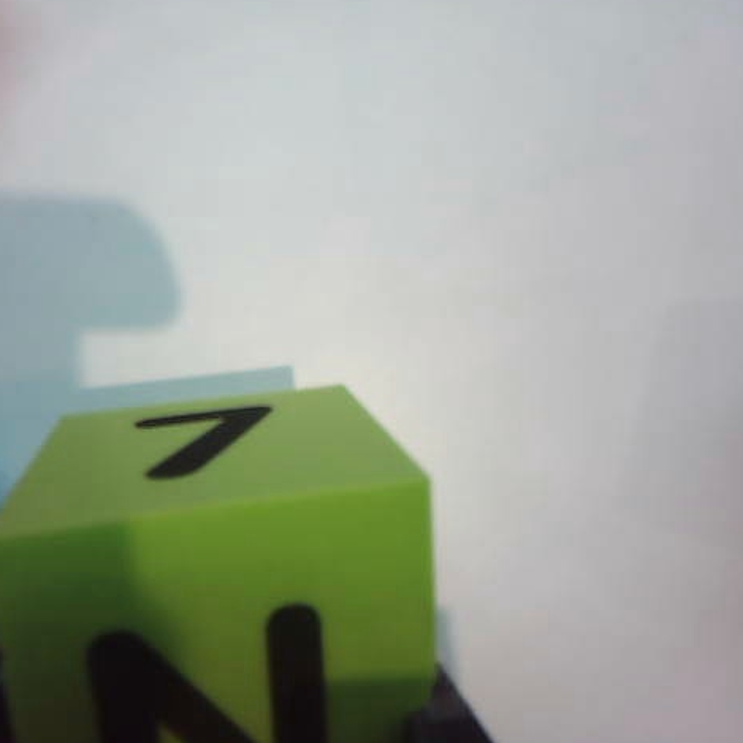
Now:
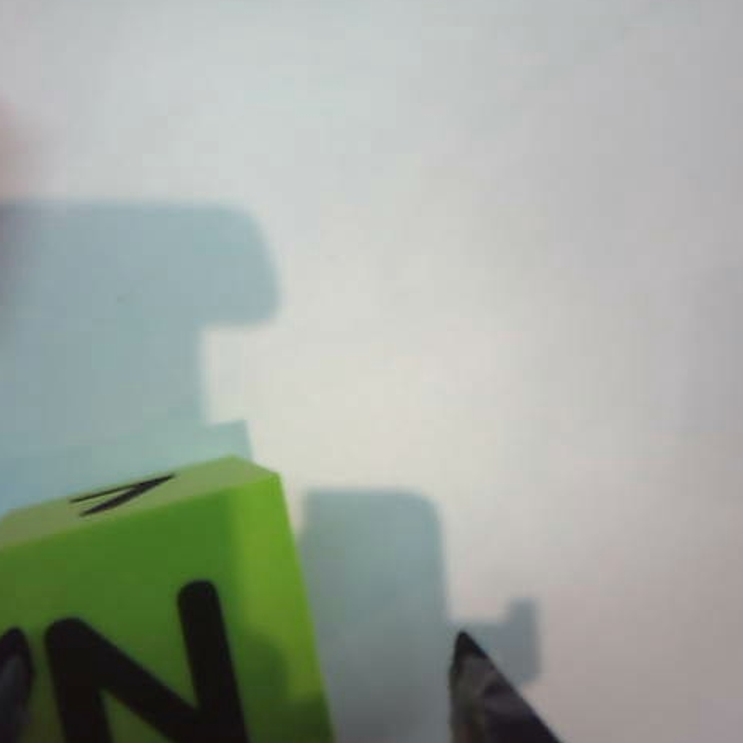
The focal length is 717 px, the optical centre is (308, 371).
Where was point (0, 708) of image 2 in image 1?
on the gripper
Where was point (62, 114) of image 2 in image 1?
[62, 9]
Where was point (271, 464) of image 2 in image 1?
hidden
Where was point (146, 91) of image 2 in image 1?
[158, 5]
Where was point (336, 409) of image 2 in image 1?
[307, 372]
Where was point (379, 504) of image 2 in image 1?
hidden
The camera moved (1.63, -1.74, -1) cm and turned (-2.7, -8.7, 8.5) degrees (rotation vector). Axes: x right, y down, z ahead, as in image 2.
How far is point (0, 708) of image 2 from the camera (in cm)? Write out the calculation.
Same point in image 1: it moves with the camera, so can't triangulate
Depth: about 8.4 cm
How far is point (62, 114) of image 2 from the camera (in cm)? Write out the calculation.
Same point in image 1: (62, 9)
Lens distortion: small
Without the rotation = (62, 9) rotated by (2.7, 8.7, -8.5) degrees = (123, 15)
Shift in y = 15 - 114 = -99 px
Pixels from centre = 15 - 371 = -356 px
Depth = (focal length * move down - pixels from centre * move ahead) / shift = (717 * (-1.74) - (-356) * (-1)) / (-99) = (-1247.58 - 356) / (-99) = -1603.58 / (-99) = 16.2 cm
